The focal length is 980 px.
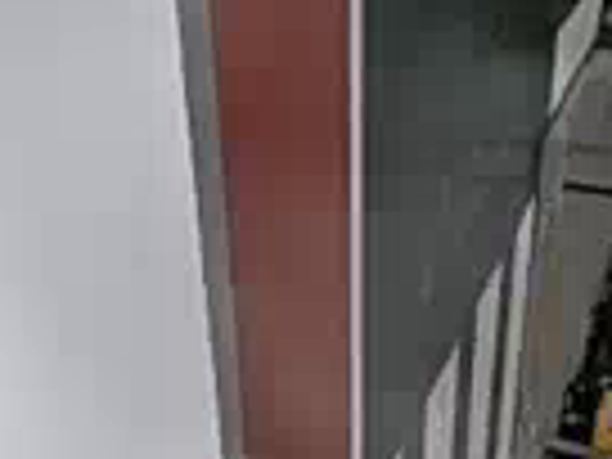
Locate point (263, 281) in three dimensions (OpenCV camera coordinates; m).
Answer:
(-0.121, 0.143, 2.656)

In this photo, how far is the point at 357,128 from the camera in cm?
318.4

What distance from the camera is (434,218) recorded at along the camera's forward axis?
14.098 ft

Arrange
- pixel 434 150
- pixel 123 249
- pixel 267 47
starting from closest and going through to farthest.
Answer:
pixel 123 249 → pixel 267 47 → pixel 434 150

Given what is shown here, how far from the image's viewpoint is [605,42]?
8.22 metres

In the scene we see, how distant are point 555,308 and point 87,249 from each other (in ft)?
25.97

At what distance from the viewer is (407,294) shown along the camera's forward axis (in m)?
4.08

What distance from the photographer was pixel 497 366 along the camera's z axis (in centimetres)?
616.4

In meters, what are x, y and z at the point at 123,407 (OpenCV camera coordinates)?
(-0.079, 0.076, 0.410)

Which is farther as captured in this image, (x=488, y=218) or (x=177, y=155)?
(x=488, y=218)

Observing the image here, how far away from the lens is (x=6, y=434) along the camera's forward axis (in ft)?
1.11

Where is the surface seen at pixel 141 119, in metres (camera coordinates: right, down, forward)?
(-0.066, -0.044, 0.391)

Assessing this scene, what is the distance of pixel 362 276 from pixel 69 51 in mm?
3165

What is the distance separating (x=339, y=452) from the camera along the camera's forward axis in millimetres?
3552

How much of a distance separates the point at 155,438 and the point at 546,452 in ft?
28.60

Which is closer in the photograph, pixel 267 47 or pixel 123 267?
pixel 123 267

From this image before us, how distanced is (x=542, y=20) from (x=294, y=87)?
354.0cm

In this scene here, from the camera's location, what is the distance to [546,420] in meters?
8.51

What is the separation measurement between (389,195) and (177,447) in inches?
125.09

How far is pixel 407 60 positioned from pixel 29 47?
10.921 ft

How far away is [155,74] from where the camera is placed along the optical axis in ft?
1.30

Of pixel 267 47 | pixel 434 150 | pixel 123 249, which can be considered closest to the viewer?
pixel 123 249
